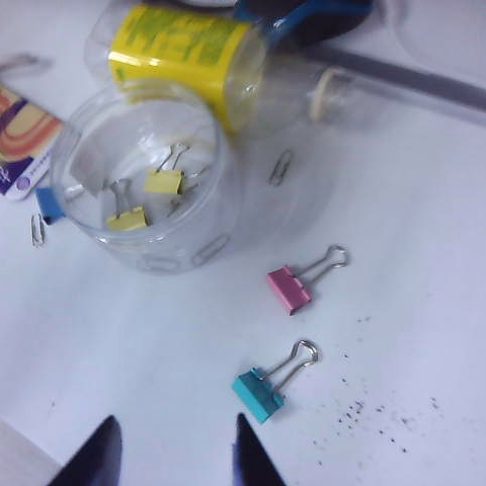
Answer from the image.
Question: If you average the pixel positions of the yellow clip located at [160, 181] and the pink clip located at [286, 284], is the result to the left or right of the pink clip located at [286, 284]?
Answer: Left.

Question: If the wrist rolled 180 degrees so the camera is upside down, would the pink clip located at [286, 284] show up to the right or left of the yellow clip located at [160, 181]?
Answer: Left.

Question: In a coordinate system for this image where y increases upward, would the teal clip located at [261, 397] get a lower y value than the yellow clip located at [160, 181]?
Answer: Yes.

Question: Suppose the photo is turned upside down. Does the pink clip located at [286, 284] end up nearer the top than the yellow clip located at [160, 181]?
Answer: Yes.

